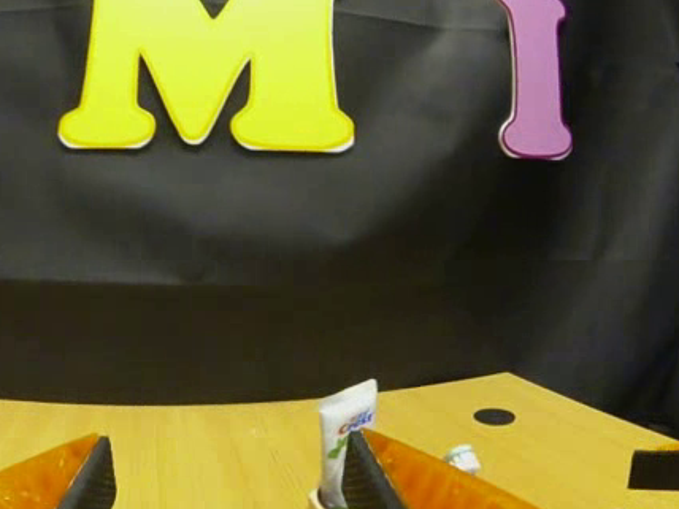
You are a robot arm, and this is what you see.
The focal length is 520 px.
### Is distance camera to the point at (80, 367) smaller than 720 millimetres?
Yes

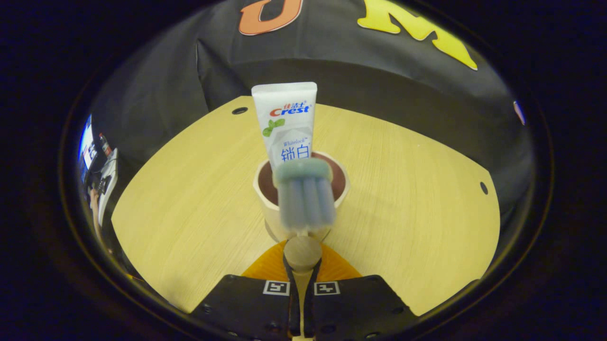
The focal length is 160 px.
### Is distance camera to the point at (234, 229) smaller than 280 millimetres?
Yes

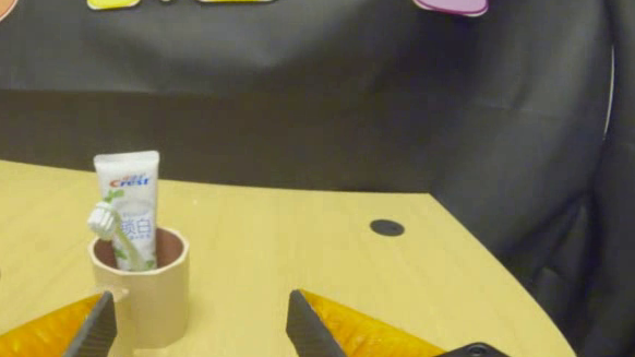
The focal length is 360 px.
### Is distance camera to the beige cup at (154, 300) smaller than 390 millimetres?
Yes

